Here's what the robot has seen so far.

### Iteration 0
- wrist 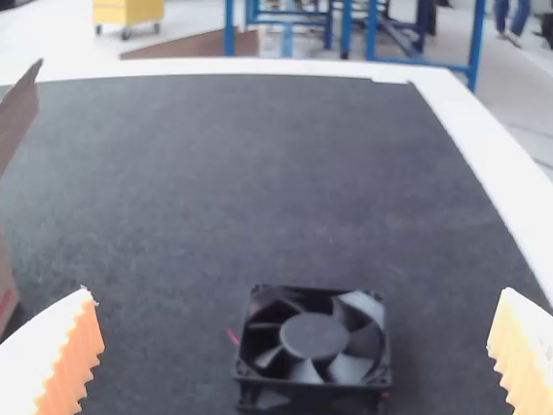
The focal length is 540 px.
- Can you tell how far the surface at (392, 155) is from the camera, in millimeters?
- 645 mm

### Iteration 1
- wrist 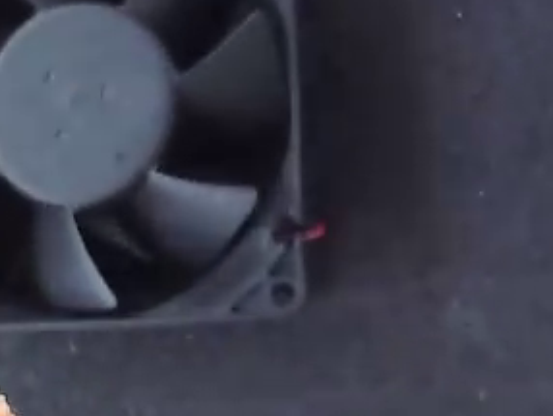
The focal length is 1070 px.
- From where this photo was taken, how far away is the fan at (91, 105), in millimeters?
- 215 mm

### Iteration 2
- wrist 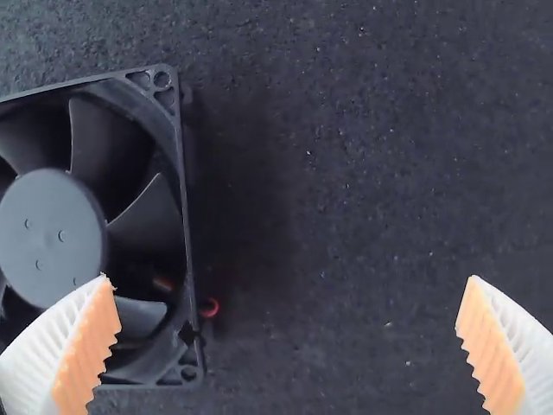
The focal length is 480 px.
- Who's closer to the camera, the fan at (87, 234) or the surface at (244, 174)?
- The fan at (87, 234)
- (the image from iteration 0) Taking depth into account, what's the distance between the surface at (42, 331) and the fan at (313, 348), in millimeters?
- 228 mm
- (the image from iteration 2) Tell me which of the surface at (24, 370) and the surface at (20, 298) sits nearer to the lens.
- The surface at (24, 370)

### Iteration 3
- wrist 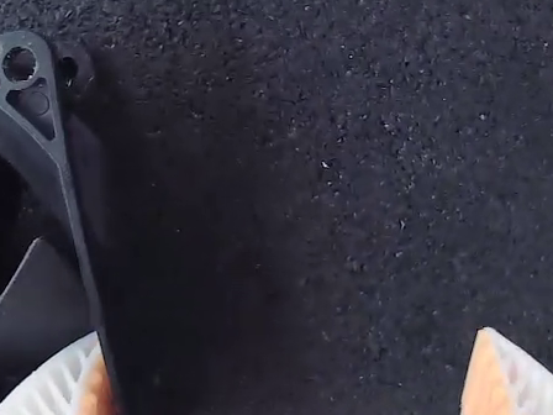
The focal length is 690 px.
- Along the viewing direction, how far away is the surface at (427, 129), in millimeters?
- 118 mm

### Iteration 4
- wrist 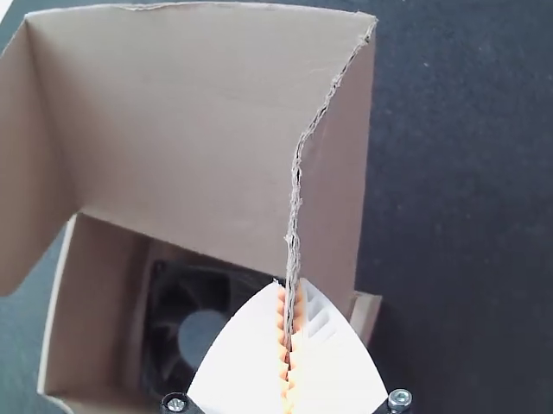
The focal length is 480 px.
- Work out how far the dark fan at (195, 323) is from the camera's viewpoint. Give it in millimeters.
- 299 mm
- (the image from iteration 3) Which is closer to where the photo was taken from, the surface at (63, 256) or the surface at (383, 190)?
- The surface at (63, 256)
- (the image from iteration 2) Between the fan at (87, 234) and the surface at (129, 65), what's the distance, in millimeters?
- 64 mm
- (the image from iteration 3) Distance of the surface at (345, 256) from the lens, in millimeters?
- 121 mm
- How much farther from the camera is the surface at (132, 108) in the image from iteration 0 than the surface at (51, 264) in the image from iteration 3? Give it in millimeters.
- 685 mm
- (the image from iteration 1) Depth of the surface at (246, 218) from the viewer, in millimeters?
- 214 mm
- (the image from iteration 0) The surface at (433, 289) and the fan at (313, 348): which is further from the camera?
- The surface at (433, 289)
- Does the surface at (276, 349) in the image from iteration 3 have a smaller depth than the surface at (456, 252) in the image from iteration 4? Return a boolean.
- True
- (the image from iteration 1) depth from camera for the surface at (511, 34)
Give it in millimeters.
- 239 mm
